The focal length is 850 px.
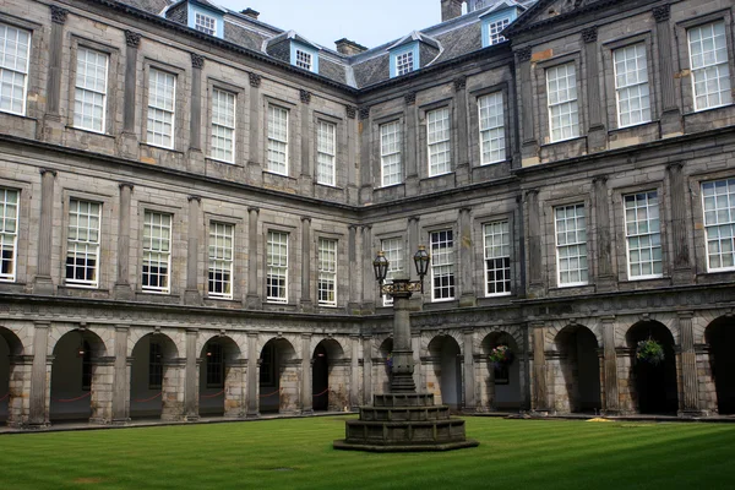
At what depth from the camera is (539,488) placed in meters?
11.0

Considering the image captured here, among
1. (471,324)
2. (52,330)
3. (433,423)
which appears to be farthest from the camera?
(471,324)

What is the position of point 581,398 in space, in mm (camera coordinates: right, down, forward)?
(8085, 5815, 32062)

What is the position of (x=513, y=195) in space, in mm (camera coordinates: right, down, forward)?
(5383, -1824, 31172)

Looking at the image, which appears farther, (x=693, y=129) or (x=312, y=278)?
(x=312, y=278)

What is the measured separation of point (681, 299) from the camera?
25.8 m

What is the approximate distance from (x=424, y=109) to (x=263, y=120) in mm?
6555

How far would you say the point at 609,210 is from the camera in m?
27.8

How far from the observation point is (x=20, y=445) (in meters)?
19.5

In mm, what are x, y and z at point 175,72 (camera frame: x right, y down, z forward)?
(-6855, -6154, 30312)

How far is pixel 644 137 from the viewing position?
2731 centimetres

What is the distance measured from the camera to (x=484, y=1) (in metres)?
46.0

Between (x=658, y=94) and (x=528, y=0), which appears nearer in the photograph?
(x=658, y=94)

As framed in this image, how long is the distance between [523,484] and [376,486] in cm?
197

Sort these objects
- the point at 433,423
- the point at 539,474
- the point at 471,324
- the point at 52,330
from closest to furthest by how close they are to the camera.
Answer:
the point at 539,474
the point at 433,423
the point at 52,330
the point at 471,324

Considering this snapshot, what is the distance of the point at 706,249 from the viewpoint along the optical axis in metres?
25.6

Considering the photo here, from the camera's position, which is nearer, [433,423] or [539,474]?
[539,474]

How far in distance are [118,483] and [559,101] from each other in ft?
72.1

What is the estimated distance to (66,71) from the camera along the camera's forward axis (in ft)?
89.4

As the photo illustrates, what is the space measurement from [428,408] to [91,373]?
16956 millimetres

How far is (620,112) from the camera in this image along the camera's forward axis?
2819 cm

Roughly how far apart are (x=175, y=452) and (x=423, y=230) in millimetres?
18702

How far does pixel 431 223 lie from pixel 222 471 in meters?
21.2
